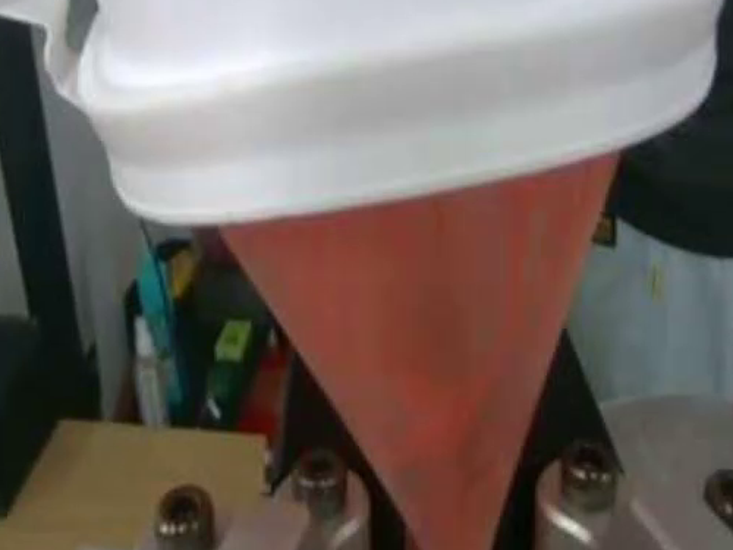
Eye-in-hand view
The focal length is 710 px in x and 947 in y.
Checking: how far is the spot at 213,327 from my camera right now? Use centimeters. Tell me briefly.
122.6 cm or so.

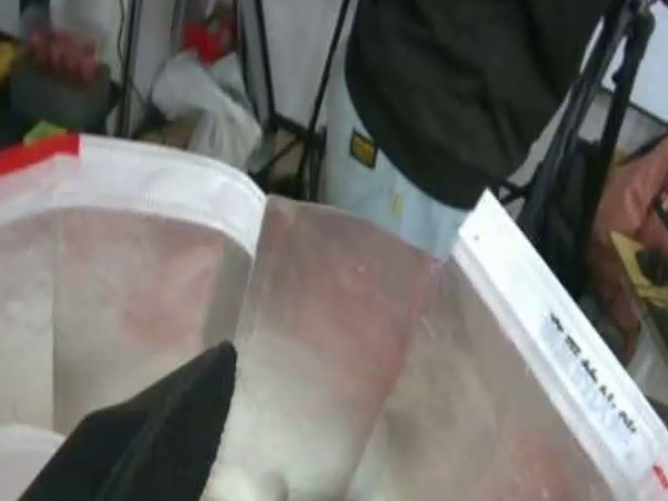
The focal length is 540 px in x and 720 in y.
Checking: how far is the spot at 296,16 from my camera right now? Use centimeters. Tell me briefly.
284.7 cm or so.

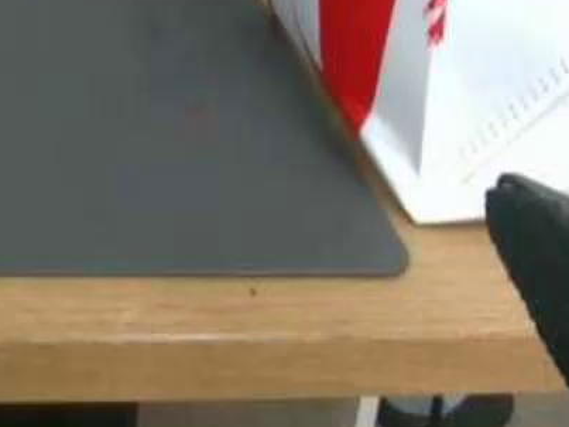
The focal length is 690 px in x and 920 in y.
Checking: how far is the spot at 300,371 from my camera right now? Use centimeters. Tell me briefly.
26.6 cm or so.

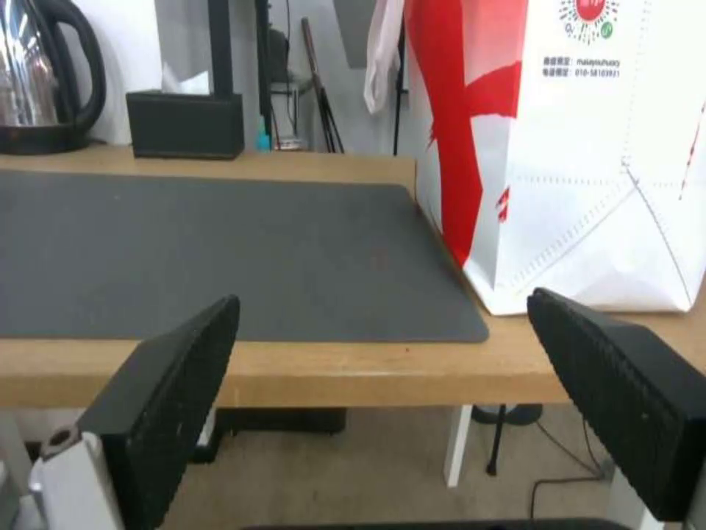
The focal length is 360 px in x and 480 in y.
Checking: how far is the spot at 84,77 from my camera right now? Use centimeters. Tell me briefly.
75.2 cm or so.

